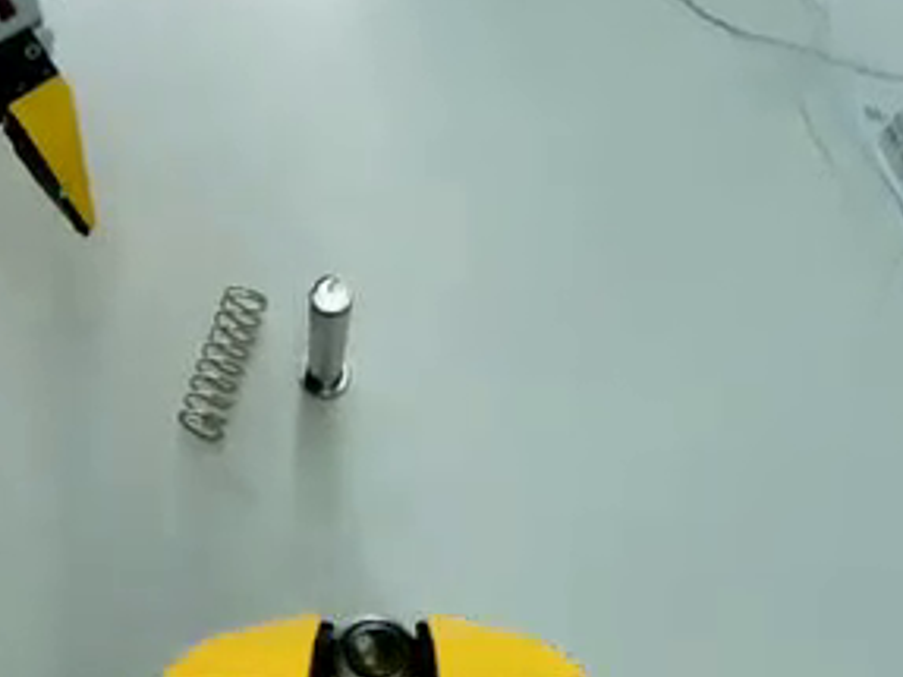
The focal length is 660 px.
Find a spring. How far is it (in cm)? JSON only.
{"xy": [234, 325], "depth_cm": 22.7}
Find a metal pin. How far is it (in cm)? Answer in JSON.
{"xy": [325, 373], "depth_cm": 20.8}
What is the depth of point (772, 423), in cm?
23.3
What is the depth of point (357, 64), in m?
0.302
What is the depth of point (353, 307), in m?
0.239
